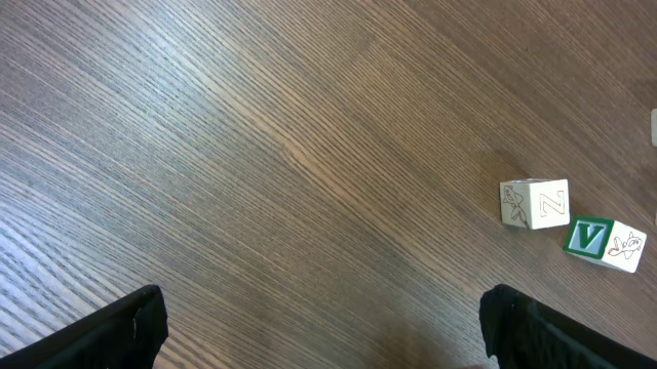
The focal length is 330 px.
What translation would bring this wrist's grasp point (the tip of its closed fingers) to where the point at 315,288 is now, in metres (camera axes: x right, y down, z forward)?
(-0.008, 0.033, 0.121)

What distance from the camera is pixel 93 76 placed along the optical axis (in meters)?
0.19

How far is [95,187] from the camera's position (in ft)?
0.62

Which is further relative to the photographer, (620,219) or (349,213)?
(620,219)

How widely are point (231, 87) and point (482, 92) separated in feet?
0.57

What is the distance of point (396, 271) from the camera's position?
22.7 centimetres

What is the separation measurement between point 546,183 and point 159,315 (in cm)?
22.5

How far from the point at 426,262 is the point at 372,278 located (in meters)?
0.04

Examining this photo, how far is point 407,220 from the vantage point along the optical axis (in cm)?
22.8

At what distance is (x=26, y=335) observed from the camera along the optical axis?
7.27 inches

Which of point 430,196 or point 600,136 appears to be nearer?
point 430,196

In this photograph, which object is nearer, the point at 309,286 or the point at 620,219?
the point at 309,286

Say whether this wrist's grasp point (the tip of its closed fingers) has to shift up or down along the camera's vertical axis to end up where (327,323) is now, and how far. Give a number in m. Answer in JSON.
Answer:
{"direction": "down", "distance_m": 0.057}

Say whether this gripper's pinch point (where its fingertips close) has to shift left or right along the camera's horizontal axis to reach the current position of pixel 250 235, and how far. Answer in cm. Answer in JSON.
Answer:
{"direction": "left", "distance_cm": 4.8}

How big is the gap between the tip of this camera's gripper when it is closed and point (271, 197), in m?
0.12

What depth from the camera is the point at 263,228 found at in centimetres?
20.9

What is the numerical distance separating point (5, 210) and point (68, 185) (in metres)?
0.03

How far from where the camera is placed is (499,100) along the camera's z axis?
0.789 feet

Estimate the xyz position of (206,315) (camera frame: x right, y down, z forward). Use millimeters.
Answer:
(-75, 80, 203)

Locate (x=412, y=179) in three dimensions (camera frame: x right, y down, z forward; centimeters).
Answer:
(5.6, -0.4, 22.8)

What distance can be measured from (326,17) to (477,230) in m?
0.18

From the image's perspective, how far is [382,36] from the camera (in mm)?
222

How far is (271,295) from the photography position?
211 mm

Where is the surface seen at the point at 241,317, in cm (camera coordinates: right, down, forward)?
(-5.5, 8.2, 20.7)
